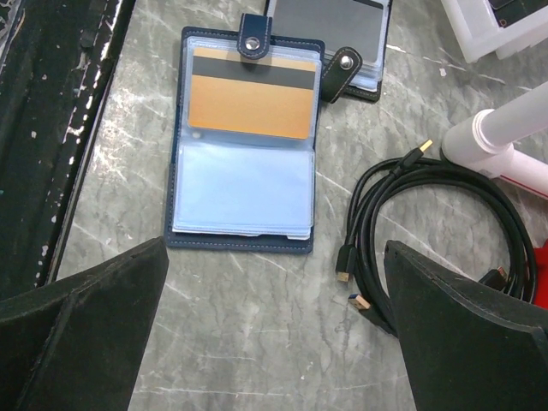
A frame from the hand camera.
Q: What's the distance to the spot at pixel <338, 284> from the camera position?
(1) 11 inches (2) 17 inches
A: 1
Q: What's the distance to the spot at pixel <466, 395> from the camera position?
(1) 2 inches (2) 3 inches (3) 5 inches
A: 2
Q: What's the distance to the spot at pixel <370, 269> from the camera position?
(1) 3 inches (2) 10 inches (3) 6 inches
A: 2
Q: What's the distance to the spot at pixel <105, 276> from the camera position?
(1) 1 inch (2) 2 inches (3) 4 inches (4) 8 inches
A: 3
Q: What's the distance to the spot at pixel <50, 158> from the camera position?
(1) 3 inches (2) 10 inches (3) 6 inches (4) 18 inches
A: 2
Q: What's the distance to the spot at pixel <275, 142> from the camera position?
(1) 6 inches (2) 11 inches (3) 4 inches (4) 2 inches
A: 2
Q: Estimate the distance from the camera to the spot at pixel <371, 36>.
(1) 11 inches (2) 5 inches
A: 1
